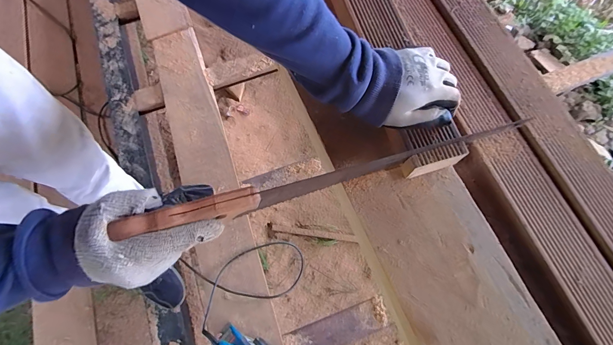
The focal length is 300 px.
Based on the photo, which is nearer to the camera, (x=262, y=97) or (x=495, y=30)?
(x=495, y=30)

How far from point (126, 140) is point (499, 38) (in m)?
1.164

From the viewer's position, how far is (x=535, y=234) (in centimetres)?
39.0

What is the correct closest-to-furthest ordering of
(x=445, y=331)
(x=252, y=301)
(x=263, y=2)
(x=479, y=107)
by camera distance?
(x=263, y=2), (x=445, y=331), (x=479, y=107), (x=252, y=301)

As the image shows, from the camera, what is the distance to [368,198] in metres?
0.397

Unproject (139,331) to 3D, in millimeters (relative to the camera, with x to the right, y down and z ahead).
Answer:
(-958, 908, 1738)

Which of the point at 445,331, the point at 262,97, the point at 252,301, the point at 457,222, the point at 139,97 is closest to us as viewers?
the point at 445,331

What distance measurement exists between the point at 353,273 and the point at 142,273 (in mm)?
1653

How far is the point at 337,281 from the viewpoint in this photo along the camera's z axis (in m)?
1.794

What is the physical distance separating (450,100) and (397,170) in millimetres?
107

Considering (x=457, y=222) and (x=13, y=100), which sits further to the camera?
(x=13, y=100)

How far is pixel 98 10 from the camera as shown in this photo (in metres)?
1.336

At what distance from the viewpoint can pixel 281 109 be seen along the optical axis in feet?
7.128

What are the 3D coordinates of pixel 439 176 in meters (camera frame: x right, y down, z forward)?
(0.176, 0.005, 0.404)

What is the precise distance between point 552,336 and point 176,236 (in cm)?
43.2

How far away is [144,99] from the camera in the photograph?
3.837ft

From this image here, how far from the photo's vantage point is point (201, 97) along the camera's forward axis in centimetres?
115.6

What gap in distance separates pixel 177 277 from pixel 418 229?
798mm

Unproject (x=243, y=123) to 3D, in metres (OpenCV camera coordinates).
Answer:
(-0.419, -0.327, 2.036)

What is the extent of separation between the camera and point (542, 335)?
13.77 inches

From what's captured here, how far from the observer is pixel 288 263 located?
1816 mm

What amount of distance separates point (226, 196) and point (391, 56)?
25.1 centimetres

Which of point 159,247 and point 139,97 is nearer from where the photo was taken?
point 159,247
